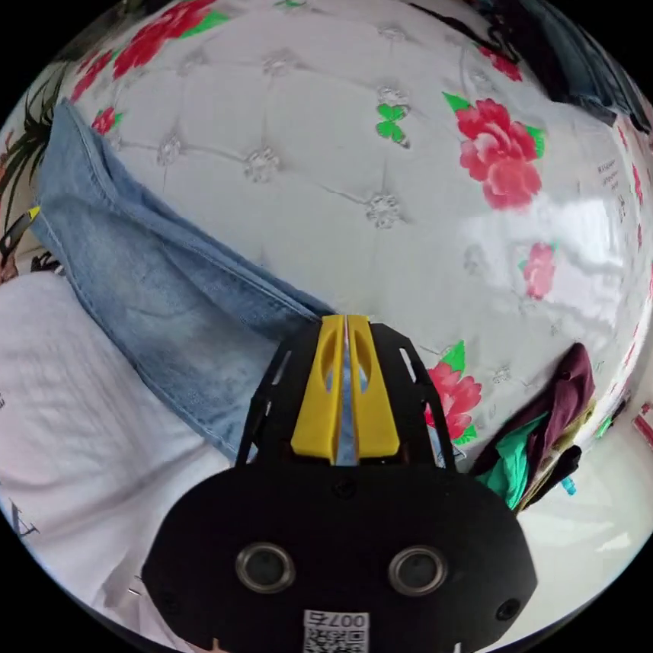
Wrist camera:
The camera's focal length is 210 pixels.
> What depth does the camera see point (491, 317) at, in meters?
0.299 m, roughly.
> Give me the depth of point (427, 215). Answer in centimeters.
Its depth is about 24.0 cm.
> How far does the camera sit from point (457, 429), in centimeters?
Roughly 41.0 cm.
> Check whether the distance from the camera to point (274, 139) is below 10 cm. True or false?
False
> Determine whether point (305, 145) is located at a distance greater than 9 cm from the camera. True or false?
True
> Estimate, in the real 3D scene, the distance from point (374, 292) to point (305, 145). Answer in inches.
8.4 in or so.
